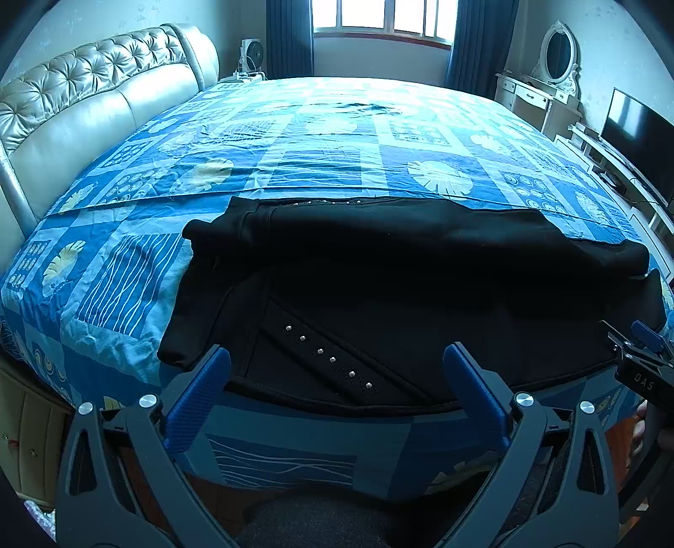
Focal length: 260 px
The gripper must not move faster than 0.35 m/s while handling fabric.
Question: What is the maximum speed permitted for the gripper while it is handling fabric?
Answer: 0.35 m/s

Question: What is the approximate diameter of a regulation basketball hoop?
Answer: A regulation basketball hoop has an inside diameter of about 45.7 centimetres, or 18 inches.

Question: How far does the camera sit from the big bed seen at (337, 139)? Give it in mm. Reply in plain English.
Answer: The camera is 500 mm from the big bed seen at (337, 139).

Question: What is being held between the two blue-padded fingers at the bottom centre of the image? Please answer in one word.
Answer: Nothing

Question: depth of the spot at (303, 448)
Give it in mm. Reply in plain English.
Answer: Approximately 183 mm.

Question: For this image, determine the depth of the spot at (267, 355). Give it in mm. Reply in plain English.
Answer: 193 mm, roughly.

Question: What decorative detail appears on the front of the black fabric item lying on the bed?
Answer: A diagonal row of shiny studs

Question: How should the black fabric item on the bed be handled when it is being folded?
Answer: Grasp it gently by its edges and smooth it flat before making each fold.

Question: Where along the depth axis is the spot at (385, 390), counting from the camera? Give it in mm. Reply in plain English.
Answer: Estimated at 176 mm.

